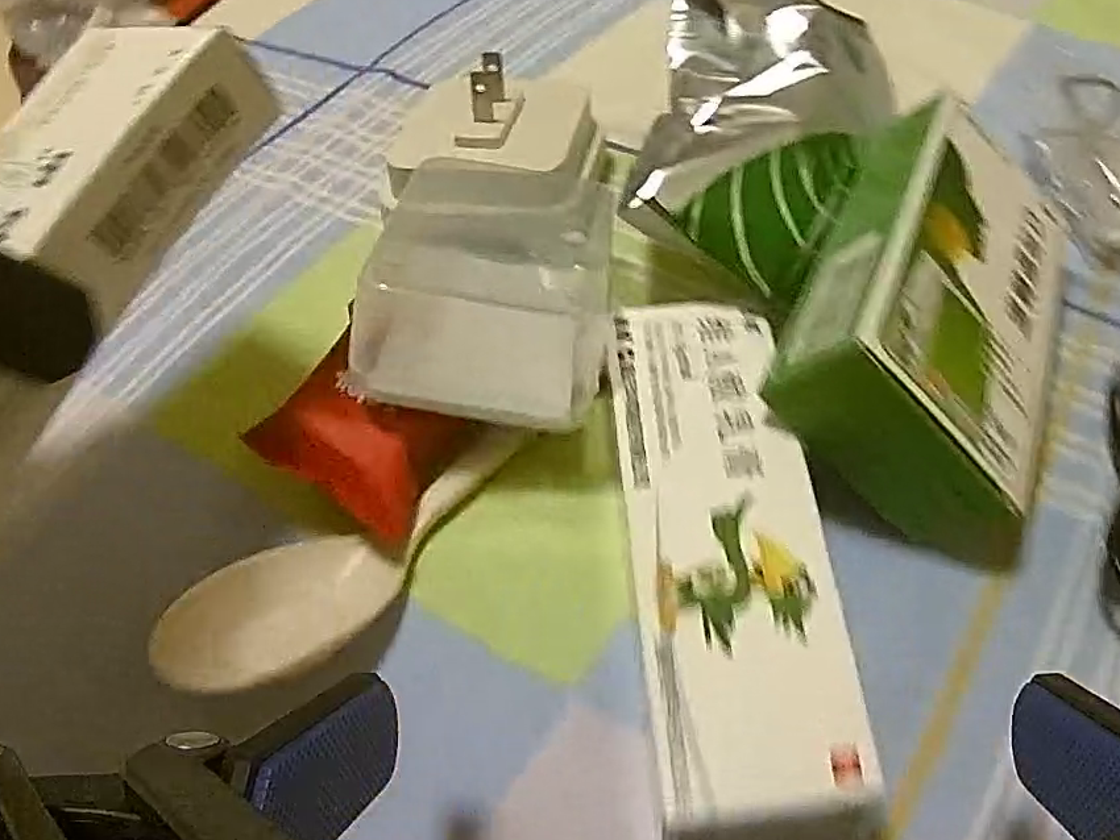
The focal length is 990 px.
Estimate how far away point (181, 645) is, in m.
0.18
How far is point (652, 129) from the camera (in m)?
0.30
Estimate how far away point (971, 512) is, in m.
0.21
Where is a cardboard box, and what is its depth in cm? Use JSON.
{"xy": [920, 335], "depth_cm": 19.9}
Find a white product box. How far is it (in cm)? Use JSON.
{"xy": [766, 762], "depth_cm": 16.4}
